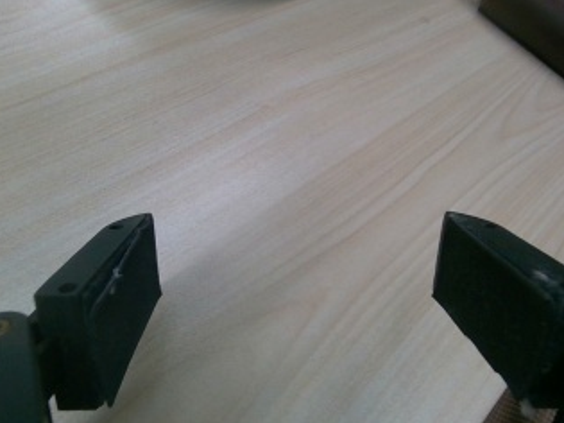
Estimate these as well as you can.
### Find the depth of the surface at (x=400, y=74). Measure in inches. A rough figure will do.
The depth is 8 in.

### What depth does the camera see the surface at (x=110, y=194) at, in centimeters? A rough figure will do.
Roughly 13 cm.

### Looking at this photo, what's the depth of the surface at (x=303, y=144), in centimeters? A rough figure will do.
17 cm.

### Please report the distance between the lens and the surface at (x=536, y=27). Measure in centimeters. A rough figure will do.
That's 24 cm.

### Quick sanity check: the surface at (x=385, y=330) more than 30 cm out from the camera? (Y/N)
N

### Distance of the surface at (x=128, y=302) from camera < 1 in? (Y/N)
N

